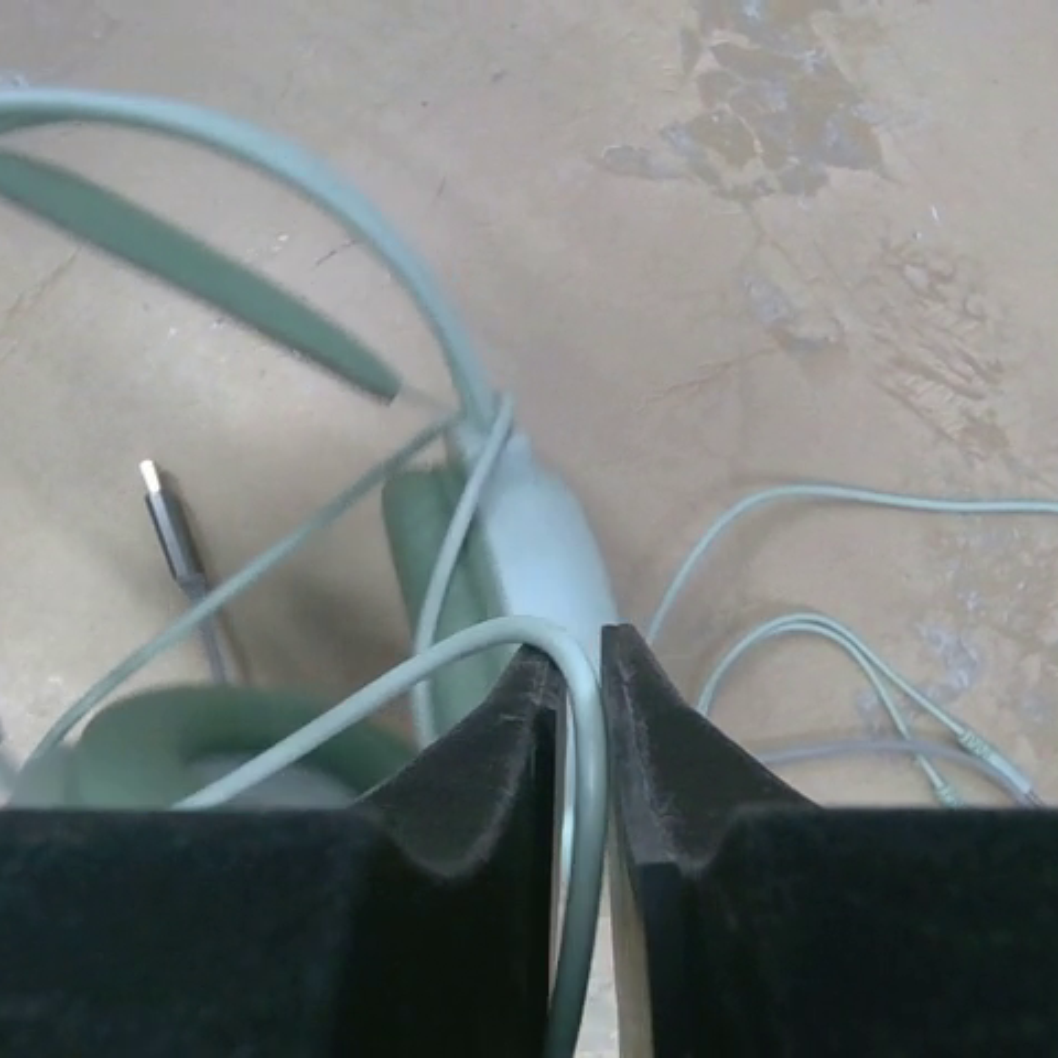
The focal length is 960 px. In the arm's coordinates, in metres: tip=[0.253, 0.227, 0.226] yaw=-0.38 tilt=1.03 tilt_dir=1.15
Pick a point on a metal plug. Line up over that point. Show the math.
Metal plug: at (170, 519)
Spot straight below the gripper: (554, 662)
Offset right in the image: about -0.143 m
Offset up in the image: about 0.053 m
Image right, in the arm's axes = (cos(yaw), sin(yaw)) = (cos(-0.38), sin(-0.38)) = (0.929, -0.371)
Image up, in the arm's axes = (-sin(yaw), cos(yaw)) = (0.371, 0.929)
Move = offset right * image right + offset up * image up = -0.143 * (0.929, -0.371) + 0.053 * (0.371, 0.929) = (-0.113, 0.102) m
Target = tip + move = (0.253, 0.227) + (-0.113, 0.102) = (0.140, 0.329) m
Length of the move = sqrt((-0.113)^2 + 0.102^2) = 0.152 m
Already lined up (within 0.02 m)? 0.152 >= 0.02, so no
